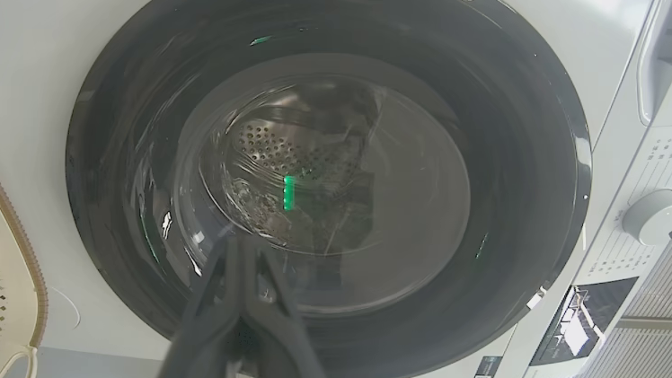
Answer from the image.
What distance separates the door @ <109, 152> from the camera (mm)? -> Looks like 361 mm.
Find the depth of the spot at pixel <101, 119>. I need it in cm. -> Close to 34.2 cm.
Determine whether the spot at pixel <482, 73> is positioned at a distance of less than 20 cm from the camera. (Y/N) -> N
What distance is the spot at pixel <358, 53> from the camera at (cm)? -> It's roughly 34.7 cm from the lens.
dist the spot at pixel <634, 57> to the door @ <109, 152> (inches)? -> Best guess: 17.0 in.
